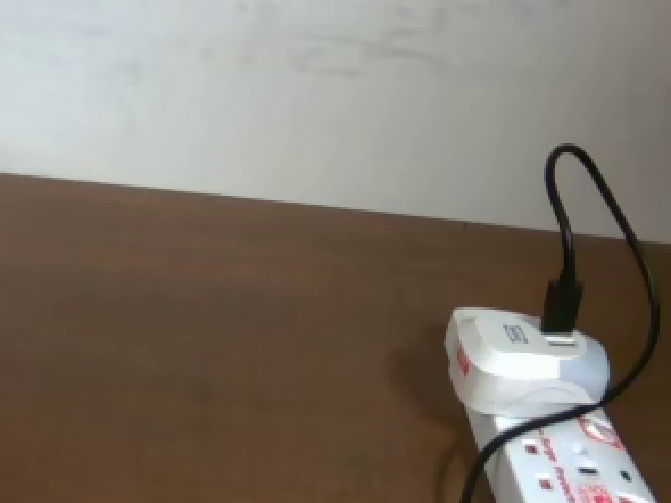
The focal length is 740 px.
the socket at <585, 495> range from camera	33.4cm
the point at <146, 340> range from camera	42.0cm
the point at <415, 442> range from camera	38.3cm
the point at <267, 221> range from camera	59.5cm
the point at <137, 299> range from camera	45.6cm
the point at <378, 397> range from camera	41.1cm
